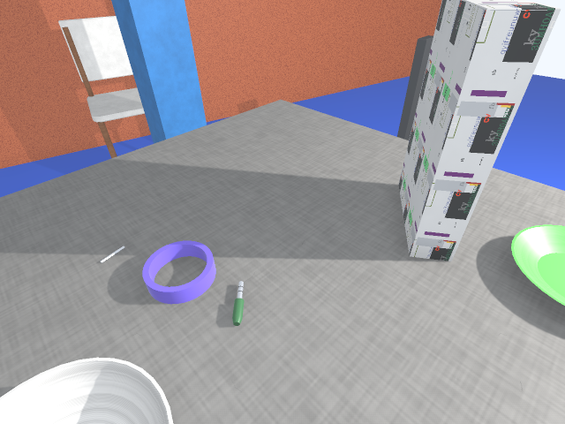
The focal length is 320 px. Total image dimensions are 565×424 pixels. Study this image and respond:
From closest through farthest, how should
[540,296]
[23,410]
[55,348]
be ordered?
[23,410] < [55,348] < [540,296]

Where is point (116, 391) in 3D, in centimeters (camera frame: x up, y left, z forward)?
(-17.1, 15.8, 30.3)

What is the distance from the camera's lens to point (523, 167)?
202.1cm

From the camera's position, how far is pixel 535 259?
442mm

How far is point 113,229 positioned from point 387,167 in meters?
0.53

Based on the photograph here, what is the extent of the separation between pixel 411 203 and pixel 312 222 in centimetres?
15.6

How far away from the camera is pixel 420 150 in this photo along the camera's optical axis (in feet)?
1.50

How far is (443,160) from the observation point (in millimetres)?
362

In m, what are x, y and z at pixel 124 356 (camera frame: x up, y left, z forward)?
(-0.159, 0.174, 0.352)

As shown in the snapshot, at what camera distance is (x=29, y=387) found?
0.29m

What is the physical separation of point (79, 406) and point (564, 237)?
63.8 centimetres

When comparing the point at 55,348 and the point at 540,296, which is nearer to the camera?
the point at 55,348

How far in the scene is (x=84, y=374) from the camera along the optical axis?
0.998 feet

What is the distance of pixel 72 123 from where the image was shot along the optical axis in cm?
224.6

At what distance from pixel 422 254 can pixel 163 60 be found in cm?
123.6

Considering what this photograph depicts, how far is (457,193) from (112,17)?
6.831 ft

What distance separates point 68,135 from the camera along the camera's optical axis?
227.2 centimetres

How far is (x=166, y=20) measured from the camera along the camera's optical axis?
1203mm

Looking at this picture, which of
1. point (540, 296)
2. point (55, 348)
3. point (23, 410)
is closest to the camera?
point (23, 410)

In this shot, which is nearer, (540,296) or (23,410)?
(23,410)

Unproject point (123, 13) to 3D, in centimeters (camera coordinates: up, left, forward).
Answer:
(72.7, 58.4, 116.8)

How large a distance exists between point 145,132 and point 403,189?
2437 millimetres

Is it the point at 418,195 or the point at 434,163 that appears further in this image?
the point at 418,195
